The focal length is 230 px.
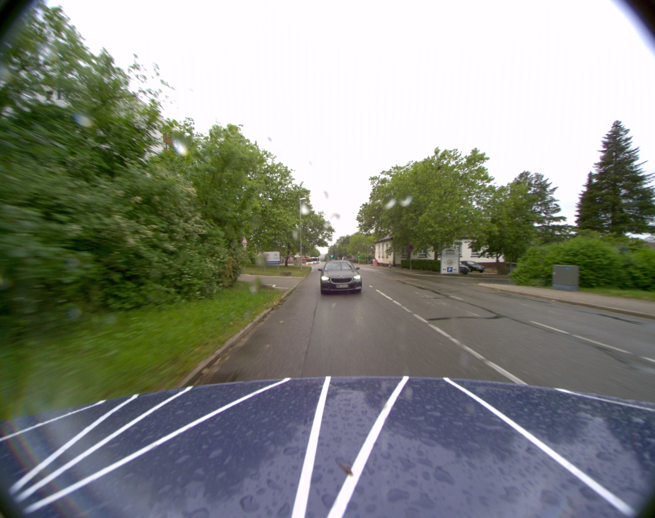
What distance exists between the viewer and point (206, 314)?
594 centimetres

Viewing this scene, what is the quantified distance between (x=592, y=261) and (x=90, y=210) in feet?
56.9

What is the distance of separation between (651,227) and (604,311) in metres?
34.0

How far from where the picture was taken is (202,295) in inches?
288

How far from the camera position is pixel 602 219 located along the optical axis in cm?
2848

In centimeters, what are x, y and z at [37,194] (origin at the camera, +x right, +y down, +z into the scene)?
(-500, -115, 395)

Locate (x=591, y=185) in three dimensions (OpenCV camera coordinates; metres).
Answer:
(33.40, -9.61, 29.19)

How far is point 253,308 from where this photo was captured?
7202 millimetres

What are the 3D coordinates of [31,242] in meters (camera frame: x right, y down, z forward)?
(-4.39, -0.28, 3.40)

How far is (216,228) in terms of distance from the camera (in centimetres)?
991

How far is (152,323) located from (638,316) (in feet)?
39.6

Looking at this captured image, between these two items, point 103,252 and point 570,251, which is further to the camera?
point 570,251

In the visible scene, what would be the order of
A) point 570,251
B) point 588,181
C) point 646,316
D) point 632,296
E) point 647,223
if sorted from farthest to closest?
point 588,181
point 647,223
point 570,251
point 632,296
point 646,316

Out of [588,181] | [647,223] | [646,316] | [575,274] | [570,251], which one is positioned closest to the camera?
[646,316]

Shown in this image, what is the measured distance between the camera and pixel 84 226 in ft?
14.4

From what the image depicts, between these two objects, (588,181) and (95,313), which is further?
(588,181)

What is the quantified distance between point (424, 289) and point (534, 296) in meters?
4.44

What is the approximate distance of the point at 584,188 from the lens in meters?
31.8

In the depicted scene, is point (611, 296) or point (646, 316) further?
point (611, 296)

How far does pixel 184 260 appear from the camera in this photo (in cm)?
693

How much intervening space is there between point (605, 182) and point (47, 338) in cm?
4573

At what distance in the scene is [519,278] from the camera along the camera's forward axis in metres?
13.0

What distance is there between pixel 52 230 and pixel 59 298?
1.41 metres
